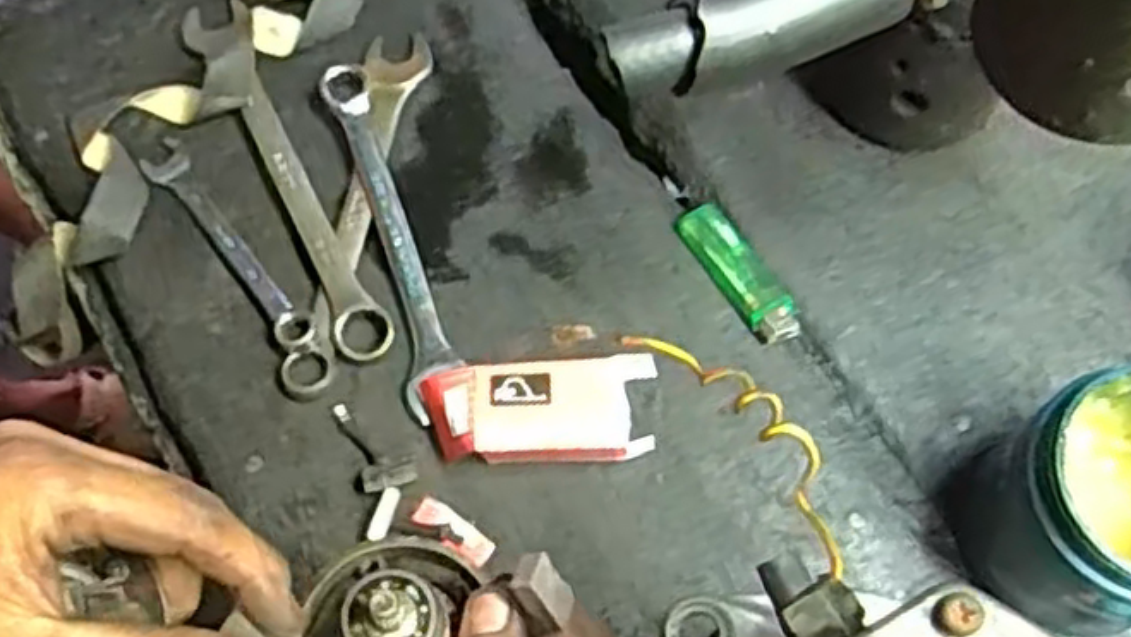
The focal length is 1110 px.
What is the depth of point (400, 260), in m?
0.543
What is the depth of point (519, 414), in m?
0.479
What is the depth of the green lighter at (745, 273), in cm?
53.5
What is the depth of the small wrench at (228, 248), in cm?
55.4
